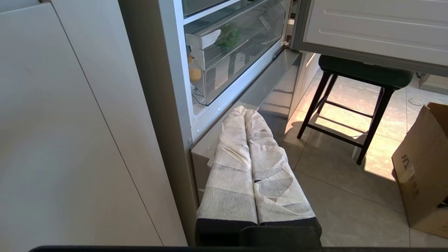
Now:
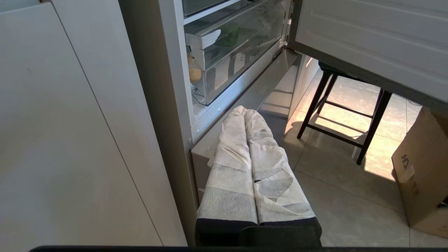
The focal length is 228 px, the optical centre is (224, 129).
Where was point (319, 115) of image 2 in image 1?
[319, 115]
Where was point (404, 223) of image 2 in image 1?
[404, 223]
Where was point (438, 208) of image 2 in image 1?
[439, 208]
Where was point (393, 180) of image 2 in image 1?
[393, 180]
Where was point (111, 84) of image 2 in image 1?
[111, 84]
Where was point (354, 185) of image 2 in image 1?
[354, 185]
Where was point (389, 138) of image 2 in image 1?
[389, 138]
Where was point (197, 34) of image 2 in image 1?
[197, 34]
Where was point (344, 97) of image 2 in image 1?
[345, 96]
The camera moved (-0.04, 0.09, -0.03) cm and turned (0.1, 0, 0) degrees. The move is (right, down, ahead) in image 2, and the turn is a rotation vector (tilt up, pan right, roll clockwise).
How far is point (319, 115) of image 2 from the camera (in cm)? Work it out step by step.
Match in image 1: (319, 115)
Lens distortion: small
Without the rotation = (319, 115) rotated by (-0.1, 0, 0) degrees = (319, 115)
Disparity in x = 319 - 319 = 0 px, too small to triangulate
Depth by eye ≈ 169.5 cm
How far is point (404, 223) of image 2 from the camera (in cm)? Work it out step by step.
Match in image 1: (404, 223)
Lens distortion: small
Without the rotation = (404, 223) rotated by (-0.1, 0, 0) degrees = (404, 223)
Disparity in x = 404 - 404 = 0 px, too small to triangulate
Depth by eye ≈ 110.0 cm
